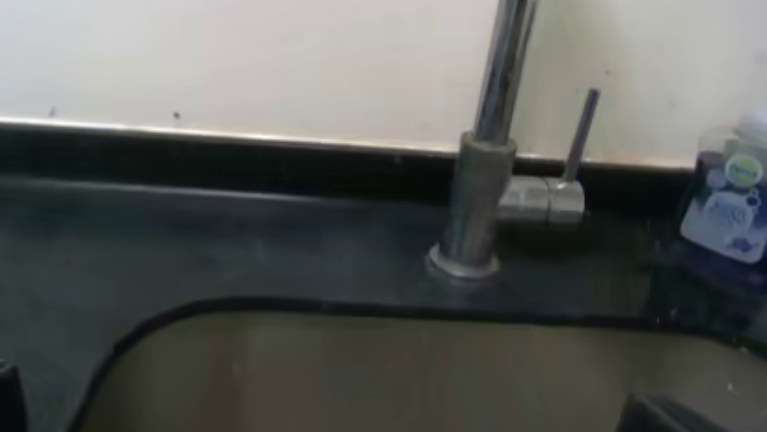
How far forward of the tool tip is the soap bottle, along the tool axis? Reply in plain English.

About 31 centimetres, forward only.

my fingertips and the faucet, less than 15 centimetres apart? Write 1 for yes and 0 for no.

0

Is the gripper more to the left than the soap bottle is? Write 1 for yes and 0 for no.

1

